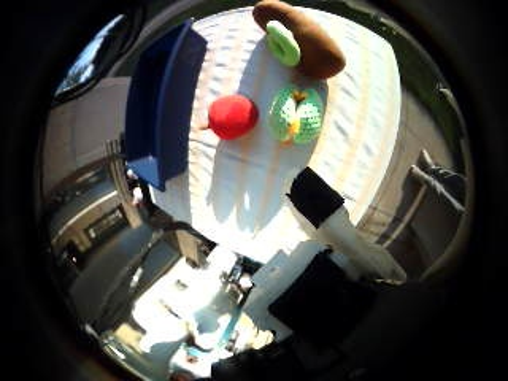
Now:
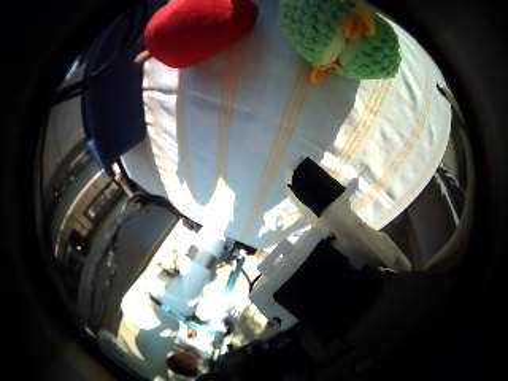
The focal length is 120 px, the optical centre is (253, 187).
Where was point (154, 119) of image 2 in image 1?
[196, 160]
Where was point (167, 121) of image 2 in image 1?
[206, 163]
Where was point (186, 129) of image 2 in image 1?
[220, 170]
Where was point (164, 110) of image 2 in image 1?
[205, 156]
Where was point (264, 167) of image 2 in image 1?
[264, 191]
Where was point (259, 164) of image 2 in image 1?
[261, 190]
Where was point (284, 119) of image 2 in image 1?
[272, 166]
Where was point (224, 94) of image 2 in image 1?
[243, 153]
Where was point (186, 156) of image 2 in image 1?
[216, 186]
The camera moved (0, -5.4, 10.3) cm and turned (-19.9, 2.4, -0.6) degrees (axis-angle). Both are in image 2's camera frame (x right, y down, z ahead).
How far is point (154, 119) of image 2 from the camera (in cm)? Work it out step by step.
Match in image 1: (196, 160)
Lens distortion: too large to triangulate
Estimated depth ≈ 14.0 cm
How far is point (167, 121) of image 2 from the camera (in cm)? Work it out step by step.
Match in image 1: (206, 163)
Lens distortion: too large to triangulate
Estimated depth ≈ 13.7 cm
